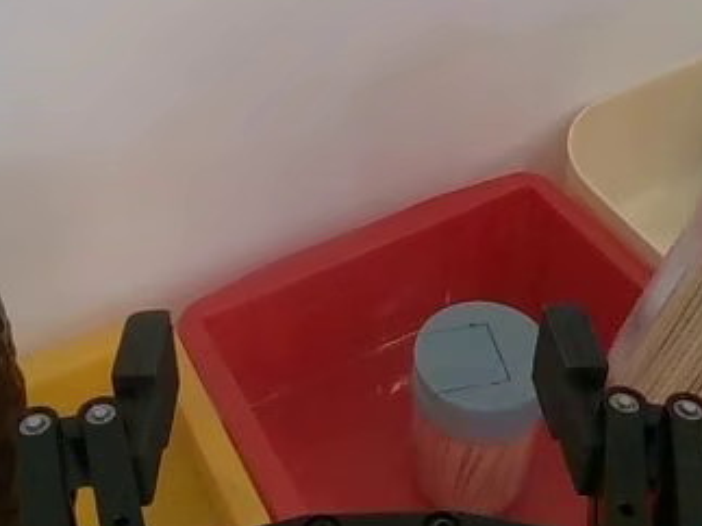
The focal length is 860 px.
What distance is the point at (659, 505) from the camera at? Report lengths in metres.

Maybe 0.135 metres.

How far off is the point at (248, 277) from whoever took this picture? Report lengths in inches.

Depth: 14.4 inches.

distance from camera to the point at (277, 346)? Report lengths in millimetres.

It's 380 millimetres away.

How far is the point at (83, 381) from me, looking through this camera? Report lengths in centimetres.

33.3 centimetres from the camera.

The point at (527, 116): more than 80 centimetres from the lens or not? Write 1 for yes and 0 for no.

0

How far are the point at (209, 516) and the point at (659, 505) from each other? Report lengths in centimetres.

I get 25.1 centimetres.

